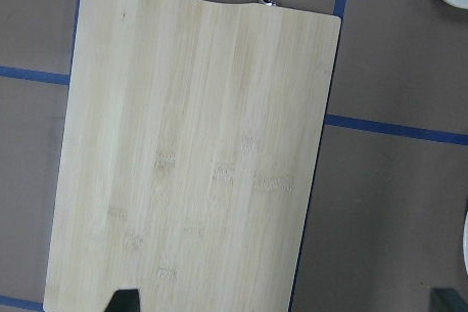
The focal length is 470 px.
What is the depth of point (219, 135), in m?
0.453
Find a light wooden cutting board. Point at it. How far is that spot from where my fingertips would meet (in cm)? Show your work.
Where the fingertips would meet: pixel (280, 300), depth: about 16.0 cm
Light wooden cutting board: pixel (198, 97), depth: about 45.0 cm
Forward = object depth - fingertip depth = 45.0 - 16.0 = 29.0 cm
Right of the fingertips: about -5.5 cm
Down from the fingertips: about -8.9 cm
Total distance = sqrt(forward^2 + right^2 + down^2) = sqrt(29.0^2 + (-5.5)^2 + (-8.9)^2) = 30.8 cm
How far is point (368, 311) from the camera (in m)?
0.473
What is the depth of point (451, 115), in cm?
44.7
